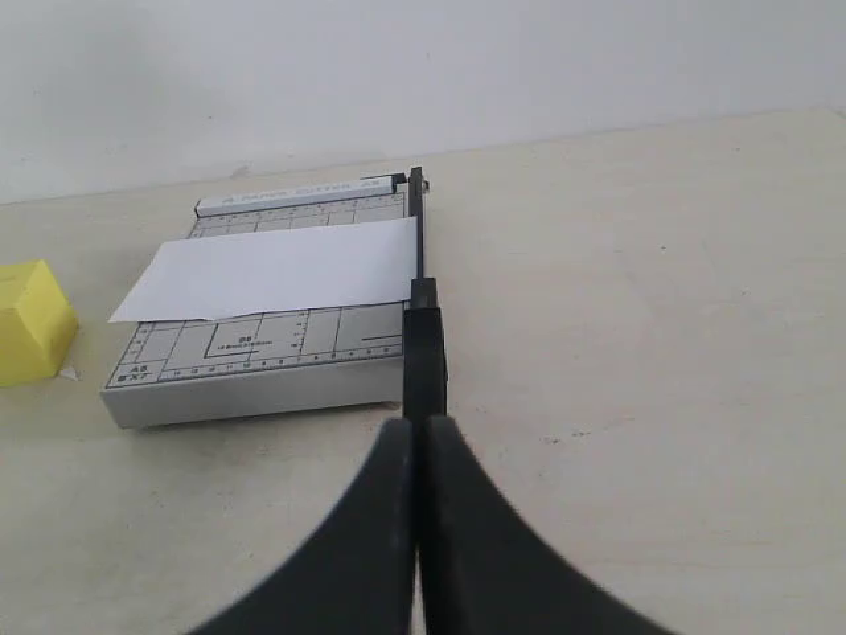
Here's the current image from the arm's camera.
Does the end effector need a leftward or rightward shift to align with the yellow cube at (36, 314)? left
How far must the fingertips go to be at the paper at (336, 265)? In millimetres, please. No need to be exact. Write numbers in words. three hundred thirty-eight millimetres
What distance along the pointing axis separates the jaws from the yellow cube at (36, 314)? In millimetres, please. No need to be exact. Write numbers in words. three hundred fourteen millimetres
